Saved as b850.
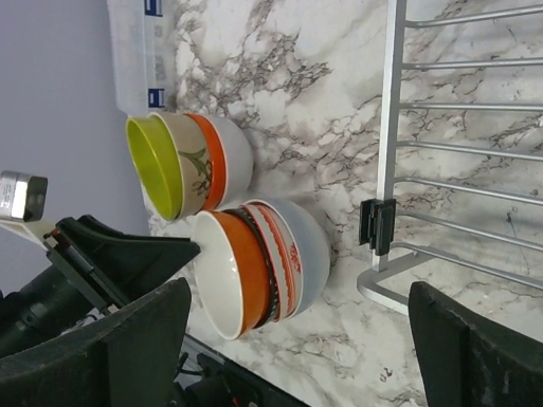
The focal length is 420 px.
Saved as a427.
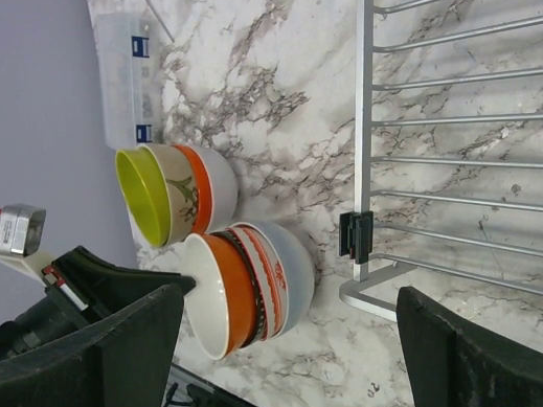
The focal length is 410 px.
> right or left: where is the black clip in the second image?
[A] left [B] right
B
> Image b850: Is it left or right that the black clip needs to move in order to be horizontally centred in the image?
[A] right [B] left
B
